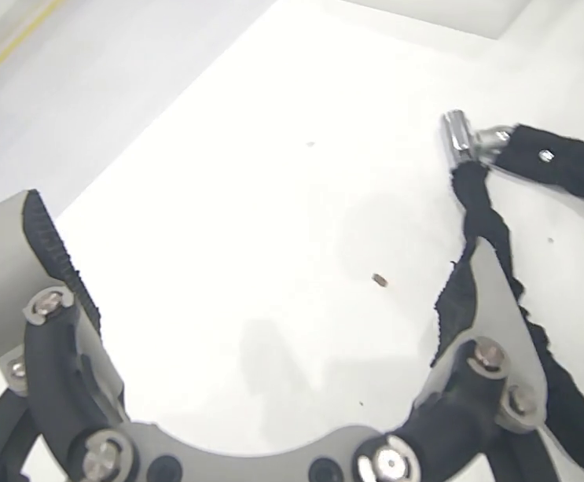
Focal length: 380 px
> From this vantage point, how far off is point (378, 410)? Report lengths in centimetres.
24.2 centimetres
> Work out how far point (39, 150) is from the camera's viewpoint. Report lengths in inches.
60.1 inches
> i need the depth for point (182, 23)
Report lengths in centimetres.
151.1 centimetres
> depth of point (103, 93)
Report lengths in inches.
59.8 inches
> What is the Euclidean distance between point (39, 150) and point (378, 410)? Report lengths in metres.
1.815 metres
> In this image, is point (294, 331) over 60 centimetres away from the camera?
Nope
